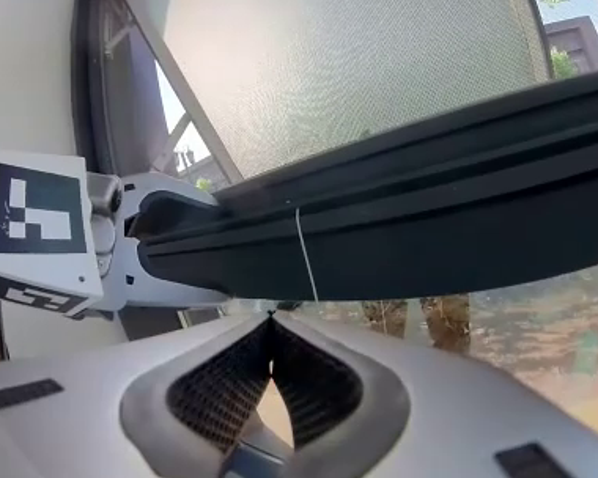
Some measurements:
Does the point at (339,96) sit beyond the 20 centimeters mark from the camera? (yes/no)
Yes.
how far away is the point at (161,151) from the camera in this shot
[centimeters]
Depth: 49.1 centimeters.
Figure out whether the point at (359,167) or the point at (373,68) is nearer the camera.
The point at (359,167) is closest.
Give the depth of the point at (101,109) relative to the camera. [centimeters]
I'd say 34.3 centimeters.
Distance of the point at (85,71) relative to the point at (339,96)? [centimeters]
Somewhere around 58.1 centimeters.
